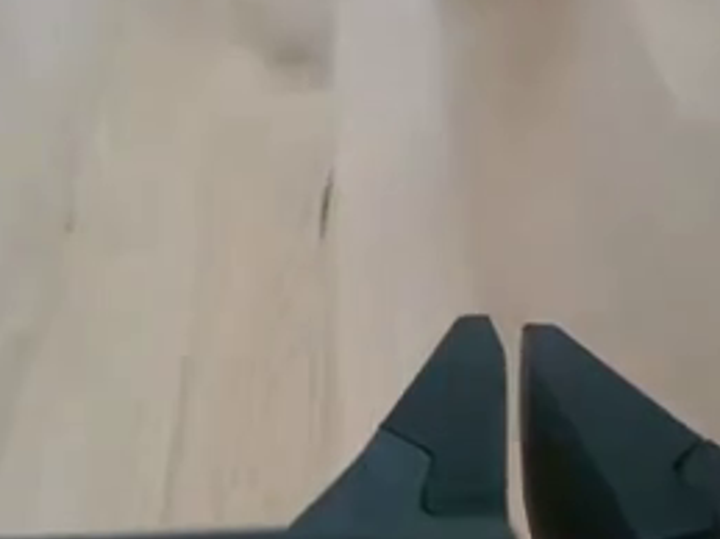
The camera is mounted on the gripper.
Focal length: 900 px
Of the surface at (x=710, y=45) and the surface at (x=707, y=432), the one sitting further away is the surface at (x=710, y=45).
The image puts the surface at (x=290, y=282) at a depth of 0.30 m.
Of the surface at (x=65, y=70) and the surface at (x=663, y=512), the camera is closer to the surface at (x=663, y=512).
The camera is separated from the surface at (x=43, y=218) by 0.32 m.
The estimated depth of the surface at (x=101, y=109) from the camera is 0.36 m.
